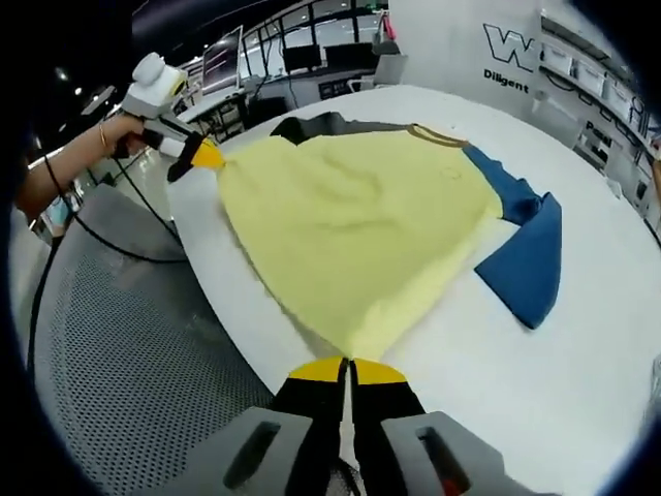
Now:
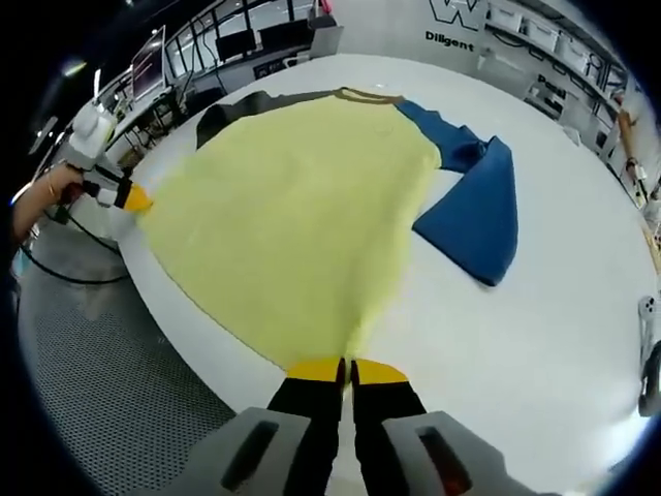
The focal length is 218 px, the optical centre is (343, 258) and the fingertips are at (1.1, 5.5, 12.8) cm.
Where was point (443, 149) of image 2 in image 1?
[505, 201]
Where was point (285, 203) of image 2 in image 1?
[358, 218]
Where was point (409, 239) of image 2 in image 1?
[467, 274]
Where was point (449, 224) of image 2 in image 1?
[504, 270]
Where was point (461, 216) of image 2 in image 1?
[514, 265]
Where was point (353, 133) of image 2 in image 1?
[426, 173]
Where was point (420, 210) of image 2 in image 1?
[480, 253]
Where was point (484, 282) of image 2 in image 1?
[526, 324]
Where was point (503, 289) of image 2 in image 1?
[541, 333]
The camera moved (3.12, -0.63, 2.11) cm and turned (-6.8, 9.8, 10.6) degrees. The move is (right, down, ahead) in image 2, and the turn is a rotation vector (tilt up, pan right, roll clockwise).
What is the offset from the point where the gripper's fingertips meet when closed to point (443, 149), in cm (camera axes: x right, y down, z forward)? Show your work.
Match in image 1: (505, 201)
Lens distortion: too large to triangulate
Depth: about 22.4 cm
Right of the camera: about 12.4 cm
Down from the camera: about -13.4 cm
From the fingertips = (right, down, depth) - fingertips = (12.4, -13.4, 22.4) - (1.1, 5.5, 12.8) = (11.3, -18.9, 9.6) cm
Between the fingers? no
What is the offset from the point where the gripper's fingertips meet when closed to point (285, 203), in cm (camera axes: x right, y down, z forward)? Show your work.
Match in image 1: (358, 218)
Lens distortion: too large to triangulate
Depth: about 19.6 cm
Right of the camera: about -5.4 cm
Down from the camera: about -5.2 cm
From the fingertips = (right, down, depth) - fingertips = (-5.4, -5.2, 19.6) - (1.1, 5.5, 12.8) = (-6.5, -10.7, 6.8) cm
Between the fingers? no
